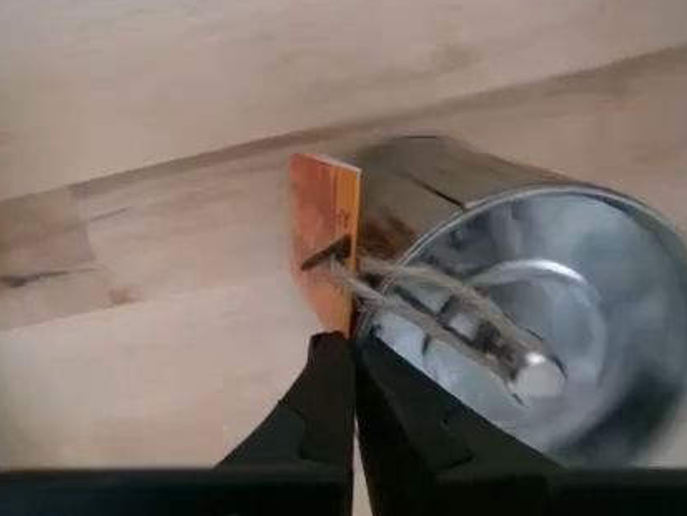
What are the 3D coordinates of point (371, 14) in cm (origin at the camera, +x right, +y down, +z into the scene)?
(0.9, -7.8, 17.4)

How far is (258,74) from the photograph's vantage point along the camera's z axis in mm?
175

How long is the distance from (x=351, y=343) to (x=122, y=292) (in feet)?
0.40

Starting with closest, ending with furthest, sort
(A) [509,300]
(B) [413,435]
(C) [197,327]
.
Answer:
(B) [413,435] < (A) [509,300] < (C) [197,327]

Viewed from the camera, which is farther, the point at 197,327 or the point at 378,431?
the point at 197,327

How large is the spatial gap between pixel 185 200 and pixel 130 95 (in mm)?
38

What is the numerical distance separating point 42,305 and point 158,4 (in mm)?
113

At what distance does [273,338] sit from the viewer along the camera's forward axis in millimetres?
206

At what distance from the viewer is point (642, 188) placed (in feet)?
0.67

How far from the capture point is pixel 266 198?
0.19 meters

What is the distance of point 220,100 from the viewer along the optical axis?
0.18m

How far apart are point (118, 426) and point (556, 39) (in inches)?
8.50

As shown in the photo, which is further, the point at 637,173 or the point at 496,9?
the point at 637,173

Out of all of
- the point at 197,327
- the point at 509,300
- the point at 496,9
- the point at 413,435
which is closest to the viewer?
the point at 413,435

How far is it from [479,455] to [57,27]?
0.17m

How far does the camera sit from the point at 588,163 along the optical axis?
0.655ft

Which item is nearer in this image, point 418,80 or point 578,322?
point 578,322

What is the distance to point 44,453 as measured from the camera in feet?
0.69

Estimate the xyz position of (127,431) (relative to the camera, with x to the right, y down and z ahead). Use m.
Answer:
(-0.089, 0.071, 0.212)

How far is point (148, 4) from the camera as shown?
0.17 metres

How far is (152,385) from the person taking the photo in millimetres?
207

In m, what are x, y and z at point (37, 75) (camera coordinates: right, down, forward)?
(-0.098, -0.058, 0.167)

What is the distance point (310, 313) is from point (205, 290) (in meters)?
0.04
